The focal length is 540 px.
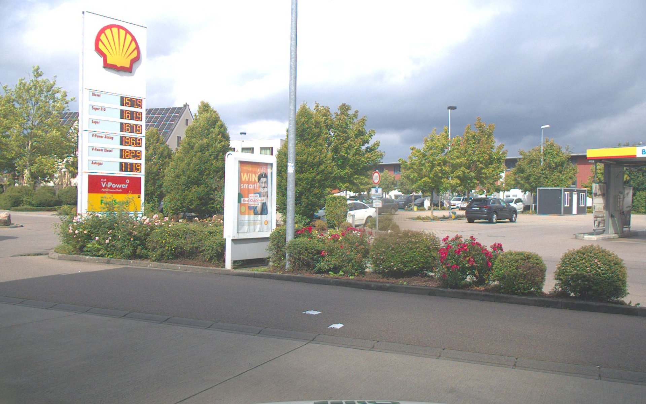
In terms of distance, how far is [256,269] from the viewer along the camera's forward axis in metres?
12.3

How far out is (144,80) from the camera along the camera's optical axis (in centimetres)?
1797

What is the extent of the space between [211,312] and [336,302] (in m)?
2.02

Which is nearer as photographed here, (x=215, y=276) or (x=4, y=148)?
(x=215, y=276)

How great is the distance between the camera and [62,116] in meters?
59.4

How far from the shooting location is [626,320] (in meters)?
7.31

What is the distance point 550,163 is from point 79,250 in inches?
1947

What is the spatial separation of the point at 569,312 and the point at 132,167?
1419 cm

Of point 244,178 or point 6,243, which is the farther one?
point 6,243

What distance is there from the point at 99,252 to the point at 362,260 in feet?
25.7

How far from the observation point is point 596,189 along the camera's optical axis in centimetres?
2352

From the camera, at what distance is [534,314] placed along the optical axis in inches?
302

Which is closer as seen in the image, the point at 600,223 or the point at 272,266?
the point at 272,266

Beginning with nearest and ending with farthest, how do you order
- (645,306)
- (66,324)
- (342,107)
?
(66,324), (645,306), (342,107)

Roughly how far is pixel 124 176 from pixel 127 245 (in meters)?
4.14

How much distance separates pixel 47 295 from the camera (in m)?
9.19

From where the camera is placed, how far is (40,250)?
725 inches

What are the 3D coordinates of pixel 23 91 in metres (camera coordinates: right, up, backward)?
(-34.02, 11.39, -60.62)

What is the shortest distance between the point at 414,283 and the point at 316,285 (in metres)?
1.84

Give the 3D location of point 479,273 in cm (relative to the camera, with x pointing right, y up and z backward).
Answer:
(261, -122, -936)

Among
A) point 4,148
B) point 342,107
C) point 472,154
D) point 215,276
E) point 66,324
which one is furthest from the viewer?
point 4,148

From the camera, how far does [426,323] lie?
7.05 metres

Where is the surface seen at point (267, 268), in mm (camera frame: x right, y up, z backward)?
(-1360, -1507, -12246)
